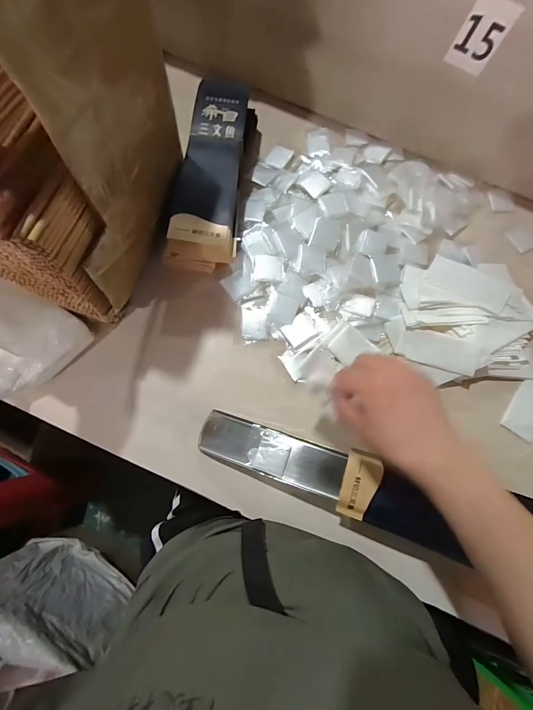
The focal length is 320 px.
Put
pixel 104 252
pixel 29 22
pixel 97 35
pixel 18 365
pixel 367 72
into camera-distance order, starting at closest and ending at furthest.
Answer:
pixel 29 22
pixel 97 35
pixel 104 252
pixel 18 365
pixel 367 72

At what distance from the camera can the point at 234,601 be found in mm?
273

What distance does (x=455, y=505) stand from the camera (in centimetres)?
26.2

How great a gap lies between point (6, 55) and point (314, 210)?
0.352 meters

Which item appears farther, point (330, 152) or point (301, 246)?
point (330, 152)

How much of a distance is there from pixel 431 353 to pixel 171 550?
0.421 m

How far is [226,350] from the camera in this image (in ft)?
1.463

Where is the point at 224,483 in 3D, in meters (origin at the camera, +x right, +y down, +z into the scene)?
(-0.054, 0.165, 0.412)

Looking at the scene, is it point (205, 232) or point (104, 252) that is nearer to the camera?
point (104, 252)

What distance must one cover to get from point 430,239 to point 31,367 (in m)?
0.575

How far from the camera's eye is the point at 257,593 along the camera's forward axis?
11.23 inches

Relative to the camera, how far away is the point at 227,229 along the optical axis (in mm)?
419

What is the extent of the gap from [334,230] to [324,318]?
131mm

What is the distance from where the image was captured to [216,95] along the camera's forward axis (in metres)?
0.482

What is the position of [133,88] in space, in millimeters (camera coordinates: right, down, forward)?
(-126, -253, 304)

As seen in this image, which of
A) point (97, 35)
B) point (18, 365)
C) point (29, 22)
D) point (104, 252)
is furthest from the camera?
point (18, 365)

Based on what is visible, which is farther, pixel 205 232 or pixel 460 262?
pixel 460 262

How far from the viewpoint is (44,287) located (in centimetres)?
36.6

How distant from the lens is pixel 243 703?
18.8 centimetres

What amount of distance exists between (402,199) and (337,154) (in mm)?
129

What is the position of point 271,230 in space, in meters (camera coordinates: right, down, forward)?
(0.007, -0.178, 0.460)

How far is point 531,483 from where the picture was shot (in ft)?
1.326

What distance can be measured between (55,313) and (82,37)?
25.7cm
